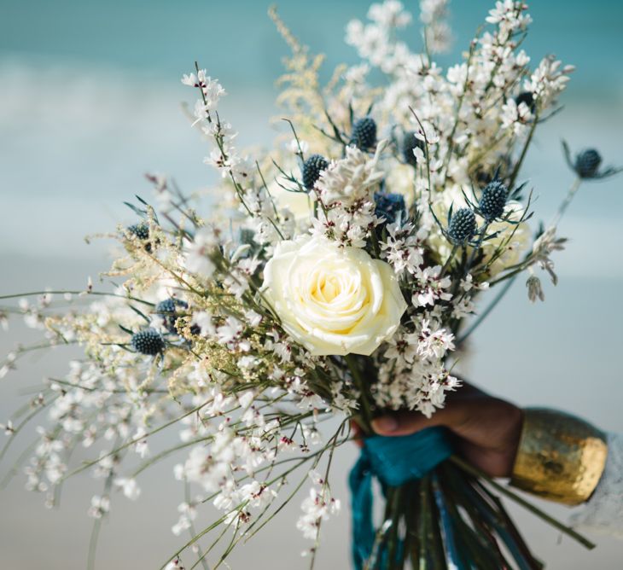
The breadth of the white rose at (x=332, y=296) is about 7.5 centimeters.
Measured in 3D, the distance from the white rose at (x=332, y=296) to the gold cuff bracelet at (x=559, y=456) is 23.4 centimeters.
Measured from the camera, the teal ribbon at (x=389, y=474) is 62.8 centimeters away.
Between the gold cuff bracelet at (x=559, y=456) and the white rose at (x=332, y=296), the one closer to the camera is the white rose.
